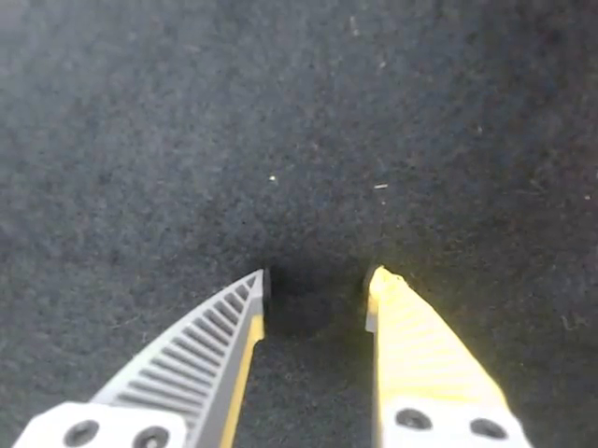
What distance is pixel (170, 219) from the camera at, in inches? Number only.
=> 4.5
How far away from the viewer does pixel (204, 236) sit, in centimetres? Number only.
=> 11.7
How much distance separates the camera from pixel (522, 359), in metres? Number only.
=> 0.128
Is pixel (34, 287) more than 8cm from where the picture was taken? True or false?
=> True.
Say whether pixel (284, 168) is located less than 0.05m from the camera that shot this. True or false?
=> False.
